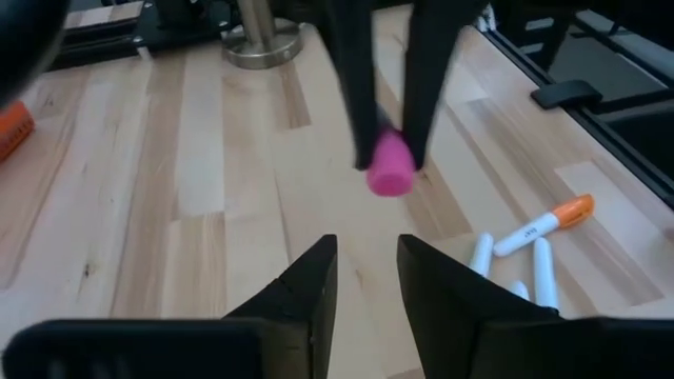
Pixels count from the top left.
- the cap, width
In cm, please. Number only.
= 1.2
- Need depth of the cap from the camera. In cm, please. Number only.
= 9.8
